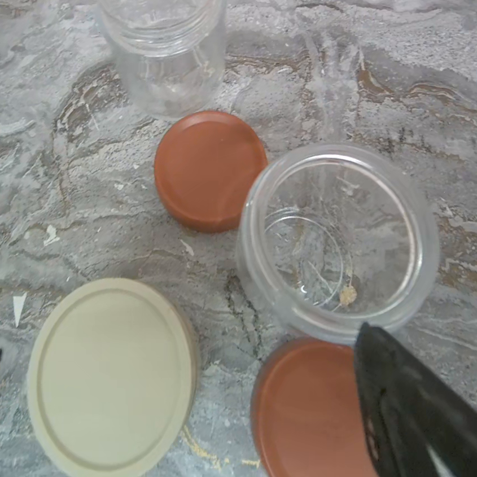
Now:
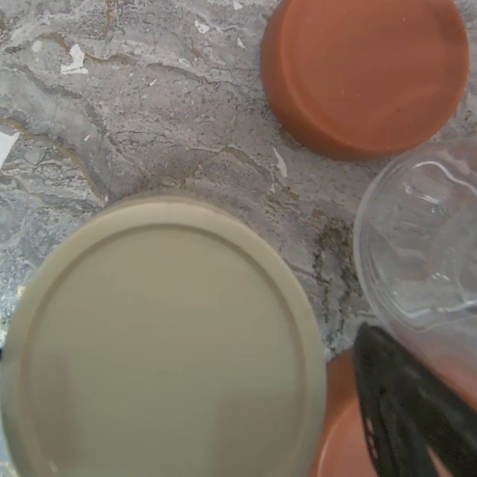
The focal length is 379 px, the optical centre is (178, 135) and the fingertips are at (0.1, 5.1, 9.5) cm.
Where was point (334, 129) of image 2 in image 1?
[202, 215]
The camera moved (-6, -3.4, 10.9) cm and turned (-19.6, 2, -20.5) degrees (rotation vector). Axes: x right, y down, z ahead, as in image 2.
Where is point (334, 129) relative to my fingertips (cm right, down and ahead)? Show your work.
Same point in image 1: (202, 215)
Lens distortion: small
Corrected for the turn = (202, 215) rotated by (19.6, -2, 20.5) degrees = (183, 88)
Parallax in x = 183 - 334 = -151 px
Pixels from centre = 183 - 178 = 5 px
Depth = (focal length * move right - pixels from centre * move ahead) / parallax = (379 * (-6) - 5 * 10.9) / (-151) = (-2274 - 54.5) / (-151) = -2328.5 / (-151) = 15.4 cm
Right of the camera = (x - centre x) * depth / focal length = (334 - 178) * 15.4 / 379 = 6.3 cm
Down from the camera = (y - centre y) * depth / focal length = (129 - 135) * 15.4 / 379 = -0.2 cm
From the fingertips = (right, down, depth) - fingertips = (6.3, -0.2, 15.4) - (0.1, 5.1, 9.5) = (6.2, -5.3, 5.9) cm
Between the fingers? no
